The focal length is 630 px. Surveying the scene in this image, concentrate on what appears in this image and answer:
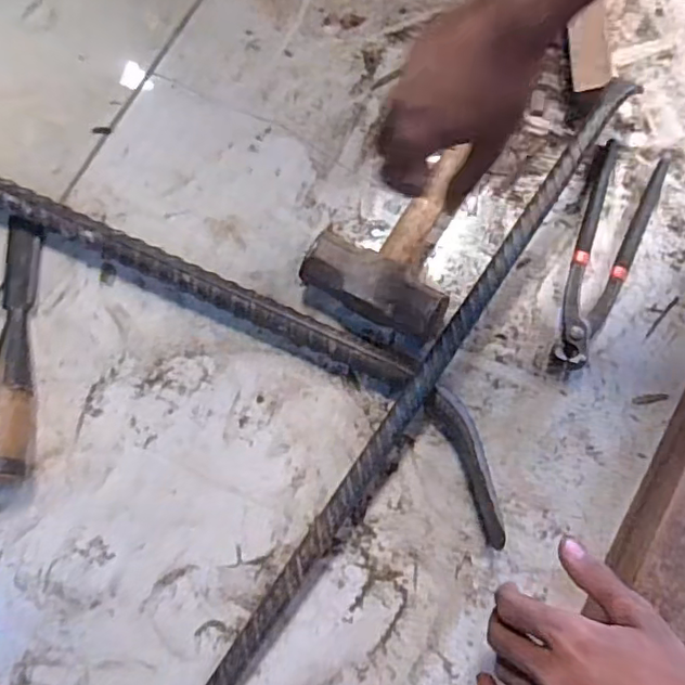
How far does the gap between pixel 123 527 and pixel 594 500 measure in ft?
1.221

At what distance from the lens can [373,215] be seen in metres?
0.574

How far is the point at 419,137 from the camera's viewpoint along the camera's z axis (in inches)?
14.29

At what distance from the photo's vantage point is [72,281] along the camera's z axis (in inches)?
22.85

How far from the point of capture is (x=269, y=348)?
1.801 feet

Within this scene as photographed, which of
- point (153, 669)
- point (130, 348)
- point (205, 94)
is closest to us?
point (153, 669)

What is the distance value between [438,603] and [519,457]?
0.427 feet

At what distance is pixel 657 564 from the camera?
360mm

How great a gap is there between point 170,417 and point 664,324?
42.5cm

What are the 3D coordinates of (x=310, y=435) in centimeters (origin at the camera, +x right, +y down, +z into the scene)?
(-2.4, 7.6, 52.5)

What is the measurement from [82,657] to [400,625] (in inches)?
9.22

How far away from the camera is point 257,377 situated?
543 millimetres

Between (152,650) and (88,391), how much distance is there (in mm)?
209

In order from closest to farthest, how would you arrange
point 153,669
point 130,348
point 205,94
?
1. point 153,669
2. point 130,348
3. point 205,94

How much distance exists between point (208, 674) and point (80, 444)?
205 mm

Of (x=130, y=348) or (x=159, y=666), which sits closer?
(x=159, y=666)

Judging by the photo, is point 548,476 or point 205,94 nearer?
point 548,476

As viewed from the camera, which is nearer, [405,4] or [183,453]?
[183,453]

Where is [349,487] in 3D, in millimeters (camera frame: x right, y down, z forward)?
(7, 108, 471)

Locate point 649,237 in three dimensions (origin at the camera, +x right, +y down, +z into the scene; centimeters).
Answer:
(27.9, -9.5, 54.6)

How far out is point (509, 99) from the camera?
0.338m

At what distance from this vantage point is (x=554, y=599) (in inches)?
18.32

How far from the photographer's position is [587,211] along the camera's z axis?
559mm
